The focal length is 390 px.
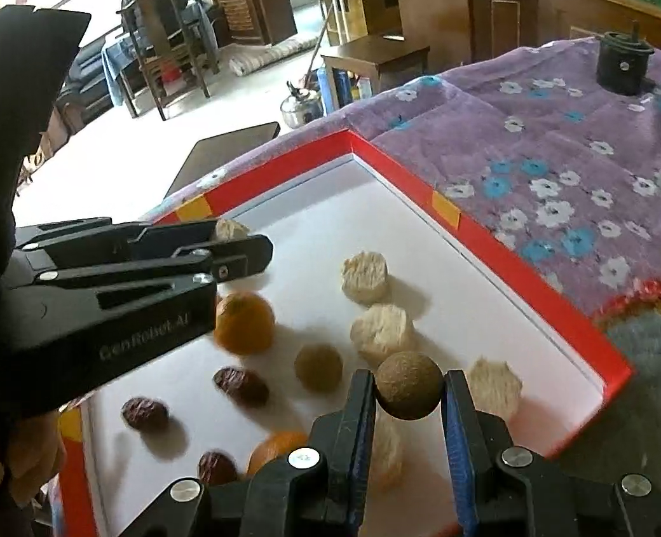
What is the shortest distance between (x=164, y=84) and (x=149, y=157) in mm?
1194

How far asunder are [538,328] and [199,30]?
138.89 inches

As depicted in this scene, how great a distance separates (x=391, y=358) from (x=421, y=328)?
0.078 meters

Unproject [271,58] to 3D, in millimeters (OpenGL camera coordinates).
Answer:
(-550, 1707, -2878)

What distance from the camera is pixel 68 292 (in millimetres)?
96

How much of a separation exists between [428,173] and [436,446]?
0.651ft

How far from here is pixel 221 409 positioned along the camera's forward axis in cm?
18.4

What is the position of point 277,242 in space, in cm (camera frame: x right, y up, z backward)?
(-3.5, 1.7, -25.8)

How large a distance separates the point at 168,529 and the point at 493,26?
1.540 metres

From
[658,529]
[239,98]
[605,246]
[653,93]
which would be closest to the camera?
[658,529]

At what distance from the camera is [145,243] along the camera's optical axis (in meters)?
0.170

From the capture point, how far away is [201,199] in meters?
0.281

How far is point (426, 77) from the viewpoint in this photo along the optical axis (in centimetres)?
36.4

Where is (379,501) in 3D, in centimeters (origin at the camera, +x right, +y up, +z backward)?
(1.6, -9.4, -13.7)

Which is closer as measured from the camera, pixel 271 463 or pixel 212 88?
pixel 271 463

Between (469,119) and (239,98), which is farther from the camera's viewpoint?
(239,98)

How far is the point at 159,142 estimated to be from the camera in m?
2.353

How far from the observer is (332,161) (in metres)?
0.303

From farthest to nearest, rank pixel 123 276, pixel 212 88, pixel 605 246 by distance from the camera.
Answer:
pixel 212 88 > pixel 605 246 > pixel 123 276

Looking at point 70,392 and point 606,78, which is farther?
point 606,78

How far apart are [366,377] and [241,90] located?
2.878 metres

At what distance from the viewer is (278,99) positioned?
2.280 m

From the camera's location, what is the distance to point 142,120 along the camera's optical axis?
2.806m
